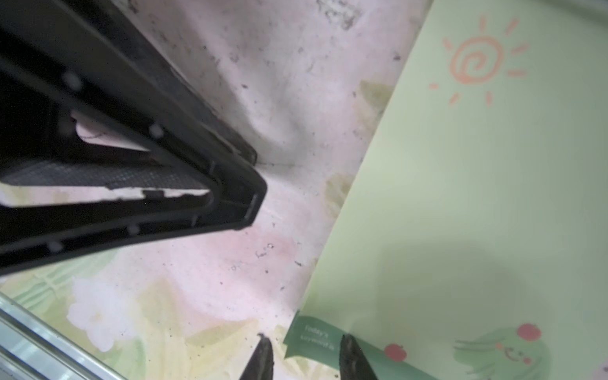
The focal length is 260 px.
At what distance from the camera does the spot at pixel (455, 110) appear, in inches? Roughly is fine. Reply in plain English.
The camera sees the spot at pixel (455, 110) at a depth of 3 inches.

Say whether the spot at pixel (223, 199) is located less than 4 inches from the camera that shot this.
yep

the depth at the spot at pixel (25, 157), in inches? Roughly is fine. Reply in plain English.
The distance between the lens and the spot at pixel (25, 157) is 3 inches.

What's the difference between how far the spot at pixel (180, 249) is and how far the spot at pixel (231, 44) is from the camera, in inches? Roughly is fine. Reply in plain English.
Relative to the camera, the spot at pixel (180, 249) is deeper than the spot at pixel (231, 44) by 1 inch.

